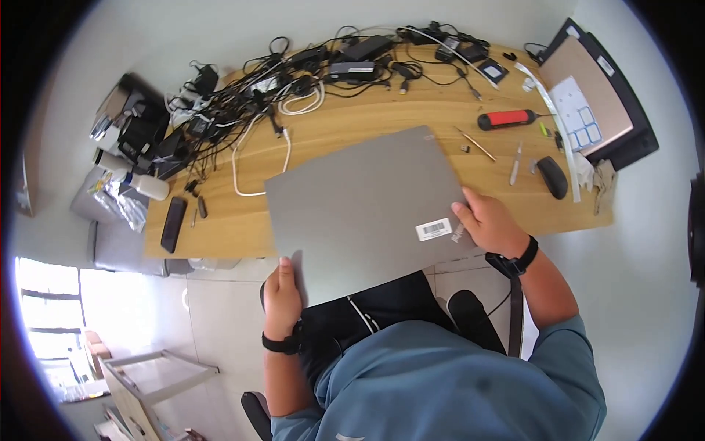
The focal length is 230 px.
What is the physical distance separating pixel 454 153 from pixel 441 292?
0.794 meters

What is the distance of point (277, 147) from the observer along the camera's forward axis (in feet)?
1.458

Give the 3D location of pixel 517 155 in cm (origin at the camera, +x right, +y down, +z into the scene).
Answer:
(33.8, -16.0, 38.2)

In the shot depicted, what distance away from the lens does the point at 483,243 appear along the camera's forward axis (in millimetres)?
316

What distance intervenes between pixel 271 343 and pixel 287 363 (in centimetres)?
4.4

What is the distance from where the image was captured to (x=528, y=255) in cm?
28.6

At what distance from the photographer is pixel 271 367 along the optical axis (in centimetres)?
30.8

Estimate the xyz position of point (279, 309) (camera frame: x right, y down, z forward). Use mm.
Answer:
(-125, 122, 317)

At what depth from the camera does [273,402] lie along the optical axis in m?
0.304

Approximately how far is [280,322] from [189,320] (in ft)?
4.563

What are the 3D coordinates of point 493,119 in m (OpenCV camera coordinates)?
(0.271, -0.225, 0.363)

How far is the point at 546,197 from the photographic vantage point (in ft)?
1.174

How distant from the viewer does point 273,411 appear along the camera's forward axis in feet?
0.989

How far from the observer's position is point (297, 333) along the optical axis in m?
0.348

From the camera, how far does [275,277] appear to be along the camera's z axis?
0.338 meters
